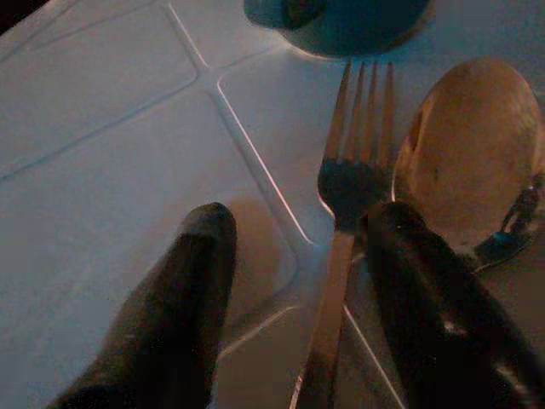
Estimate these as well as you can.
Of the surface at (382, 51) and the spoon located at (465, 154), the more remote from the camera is the surface at (382, 51).
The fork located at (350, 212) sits 0.109 m from the camera.
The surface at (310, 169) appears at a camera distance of 0.119 m.
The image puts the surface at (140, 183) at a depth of 0.125 m.
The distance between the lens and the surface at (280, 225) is 0.109 m.
